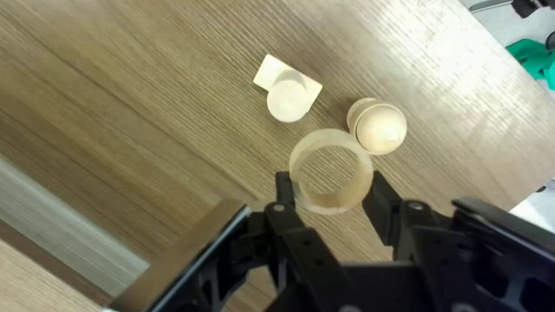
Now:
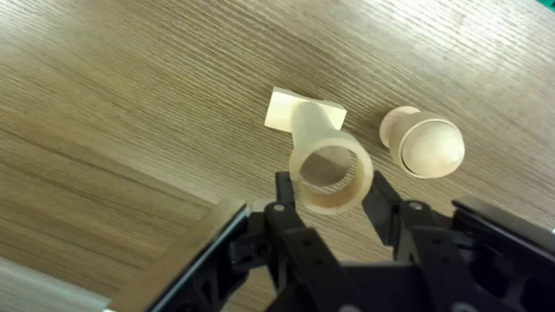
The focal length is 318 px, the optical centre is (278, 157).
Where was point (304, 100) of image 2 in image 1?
[290, 69]
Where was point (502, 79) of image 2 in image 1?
[454, 95]
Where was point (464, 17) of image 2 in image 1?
[434, 35]
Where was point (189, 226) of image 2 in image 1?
[167, 160]
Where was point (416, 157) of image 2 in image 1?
[366, 131]
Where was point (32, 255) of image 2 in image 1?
[20, 153]
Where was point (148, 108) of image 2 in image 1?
[158, 46]
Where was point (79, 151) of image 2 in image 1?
[88, 69]
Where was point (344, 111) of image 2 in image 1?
[320, 86]
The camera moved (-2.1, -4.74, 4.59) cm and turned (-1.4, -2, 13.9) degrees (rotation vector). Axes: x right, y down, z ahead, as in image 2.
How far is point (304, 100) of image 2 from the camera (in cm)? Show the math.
In image 1: (290, 69)
Lens distortion: small
With the camera's turn undone = (290, 69) rotated by (1.4, 2, -13.9) degrees = (279, 59)
Parallax in y = 59 - 100 = -41 px
Pixels from centre = 59 - 157 = -98 px
Depth = (focal length · move down - pixels from centre · move ahead) / parallax = (318 · (-4.74) - (-98) · 4.59) / (-41) = (-1507.32 - (-449.82)) / (-41) = -1057.5 / (-41) = 25.8 cm
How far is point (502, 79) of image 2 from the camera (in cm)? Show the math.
In image 1: (454, 95)
Lens distortion: small
With the camera's turn undone = (454, 95) rotated by (1.4, 2, -13.9) degrees = (448, 43)
Parallax in x = 448 - 502 = -54 px
Pixels from centre = 448 - 278 = 170 px
Depth = (focal length · move right - pixels from centre · move ahead) / parallax = (318 · (-2.1) - 170 · 4.59) / (-54) = (-667.8 - 780.3) / (-54) = -1448.1 / (-54) = 26.8 cm
